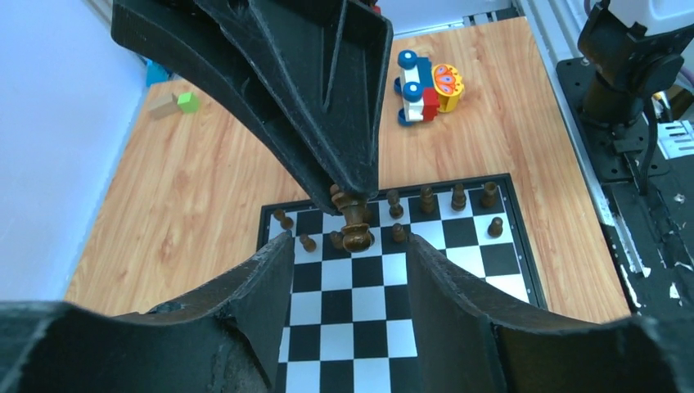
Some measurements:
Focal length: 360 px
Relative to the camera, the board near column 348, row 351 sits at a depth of 0.362 metres.
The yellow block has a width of 0.040 metres.
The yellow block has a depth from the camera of 0.485 metres.
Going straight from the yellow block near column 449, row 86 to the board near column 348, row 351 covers 0.362 metres.
